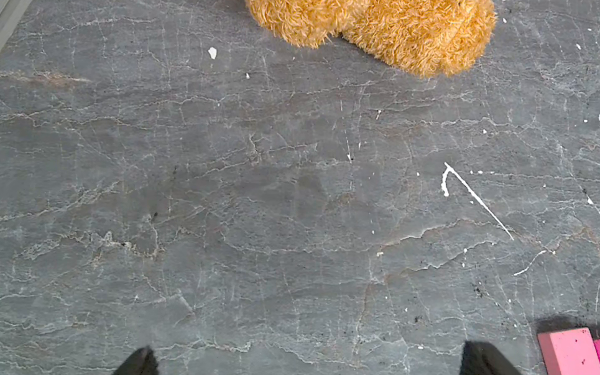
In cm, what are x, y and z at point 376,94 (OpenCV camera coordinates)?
(6.2, -7.2, 32.9)

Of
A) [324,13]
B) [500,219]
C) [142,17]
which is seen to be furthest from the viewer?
[142,17]

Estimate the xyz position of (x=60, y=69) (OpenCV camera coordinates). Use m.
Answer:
(-0.181, -0.085, 0.315)

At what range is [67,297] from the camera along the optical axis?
0.885 ft

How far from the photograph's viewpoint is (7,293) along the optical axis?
268mm

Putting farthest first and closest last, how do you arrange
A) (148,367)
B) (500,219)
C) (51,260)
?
(500,219) > (51,260) > (148,367)

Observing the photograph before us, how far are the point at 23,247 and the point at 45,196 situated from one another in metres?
0.032

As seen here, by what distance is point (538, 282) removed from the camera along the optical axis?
294 millimetres

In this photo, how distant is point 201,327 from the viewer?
10.64 inches

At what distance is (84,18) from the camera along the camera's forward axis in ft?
1.083

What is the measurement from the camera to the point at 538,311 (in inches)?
11.33

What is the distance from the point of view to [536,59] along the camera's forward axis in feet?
1.157

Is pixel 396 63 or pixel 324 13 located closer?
pixel 324 13

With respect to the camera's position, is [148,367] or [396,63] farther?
[396,63]

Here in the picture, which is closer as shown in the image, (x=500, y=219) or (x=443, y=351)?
(x=443, y=351)

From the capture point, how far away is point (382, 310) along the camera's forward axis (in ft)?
0.920

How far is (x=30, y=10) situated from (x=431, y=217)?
0.347m

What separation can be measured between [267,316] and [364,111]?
158 millimetres

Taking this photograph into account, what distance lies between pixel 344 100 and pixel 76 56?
0.210 m

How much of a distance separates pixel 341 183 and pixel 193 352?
0.459ft

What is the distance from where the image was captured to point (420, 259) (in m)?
0.292

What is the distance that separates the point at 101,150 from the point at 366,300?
0.208m

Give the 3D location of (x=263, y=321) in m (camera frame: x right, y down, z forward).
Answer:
(-0.022, 0.077, 0.274)
